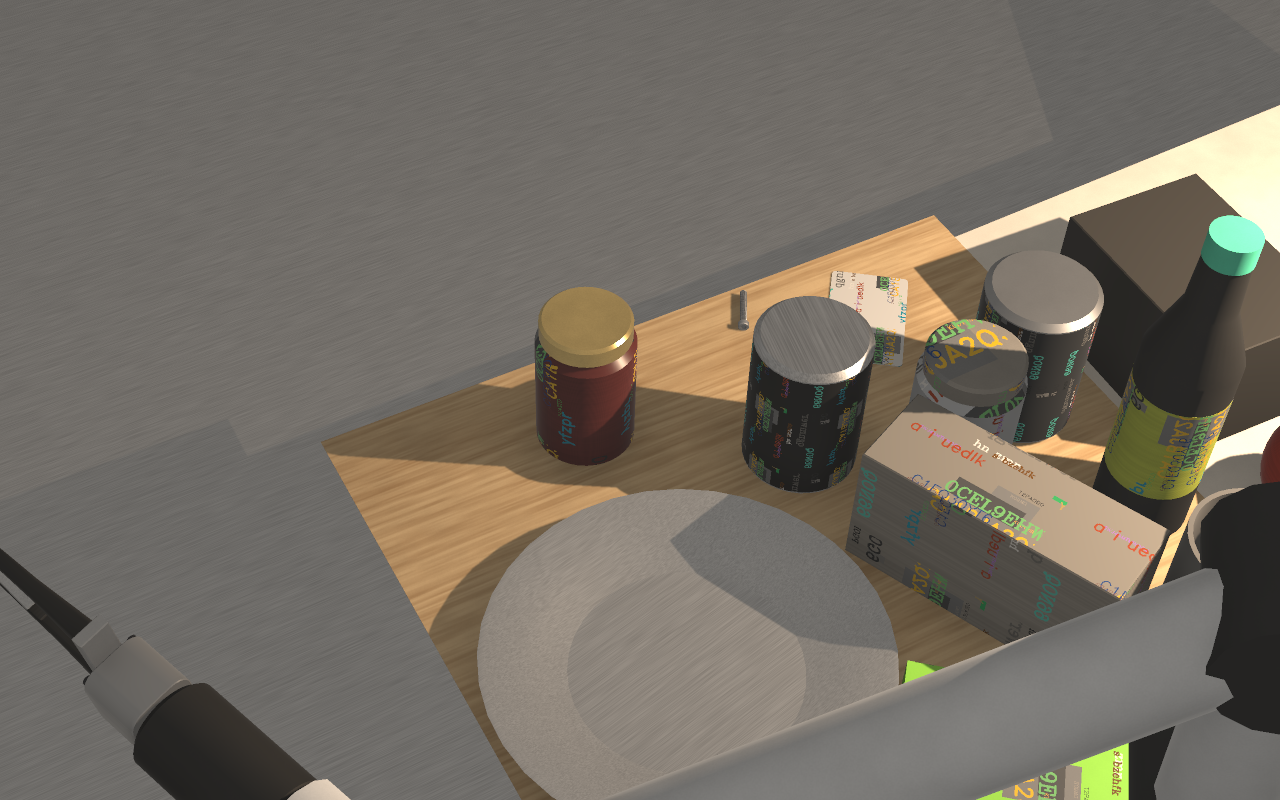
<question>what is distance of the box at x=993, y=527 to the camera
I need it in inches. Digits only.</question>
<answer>40.1</answer>
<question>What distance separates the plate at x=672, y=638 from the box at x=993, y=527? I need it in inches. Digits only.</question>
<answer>7.8</answer>
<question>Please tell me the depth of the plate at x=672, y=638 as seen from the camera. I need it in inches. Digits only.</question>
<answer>42.0</answer>
